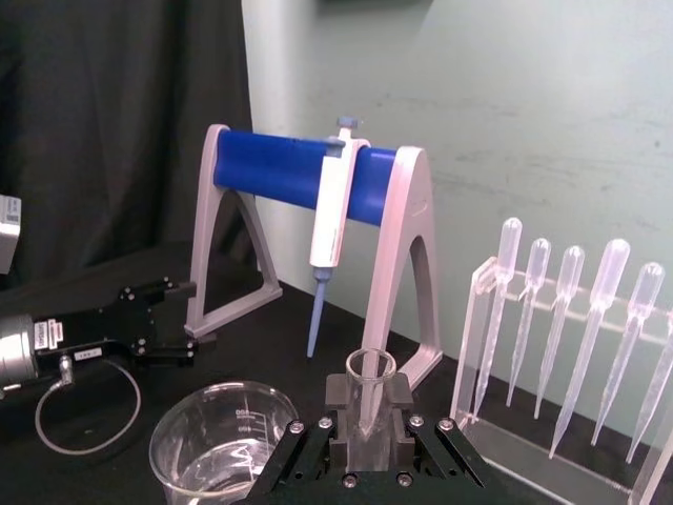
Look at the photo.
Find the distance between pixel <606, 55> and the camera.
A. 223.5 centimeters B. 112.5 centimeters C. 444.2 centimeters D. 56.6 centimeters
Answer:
D
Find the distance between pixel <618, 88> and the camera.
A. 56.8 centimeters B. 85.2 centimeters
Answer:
A
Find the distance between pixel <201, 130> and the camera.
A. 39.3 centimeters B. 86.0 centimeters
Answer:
B
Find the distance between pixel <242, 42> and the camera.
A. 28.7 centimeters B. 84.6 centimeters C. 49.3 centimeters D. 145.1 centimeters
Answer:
B
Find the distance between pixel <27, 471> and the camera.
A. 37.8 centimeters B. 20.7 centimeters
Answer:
A
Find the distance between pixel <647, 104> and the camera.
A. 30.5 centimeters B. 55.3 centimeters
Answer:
B
